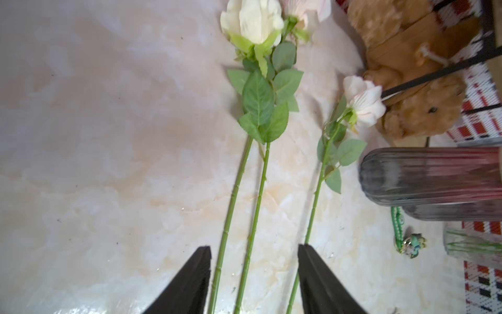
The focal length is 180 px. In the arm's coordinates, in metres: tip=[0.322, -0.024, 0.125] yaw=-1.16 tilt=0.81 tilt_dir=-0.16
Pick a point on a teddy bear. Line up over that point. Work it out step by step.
Teddy bear: at (410, 48)
Going straight down, the gripper lands at: (202, 222)
Offset right in the image ≈ 0.332 m
Offset up in the image ≈ 0.267 m
Image right, in the arm's axes = (cos(yaw), sin(yaw)) = (cos(-1.16), sin(-1.16)) = (0.399, -0.917)
Image up, in the arm's axes = (-sin(yaw), cos(yaw)) = (0.917, 0.399)
Move = offset right · image right + offset up · image up = 0.332 · (0.399, -0.917) + 0.267 · (0.917, 0.399) = (0.377, -0.198) m
Goal = tip + move = (0.322, -0.024) + (0.377, -0.198) = (0.699, -0.222) m
Length of the move = √(0.377² + (-0.198)²) = 0.426 m
Lined up already (within 0.02 m)? 0.426 ≥ 0.02, so no
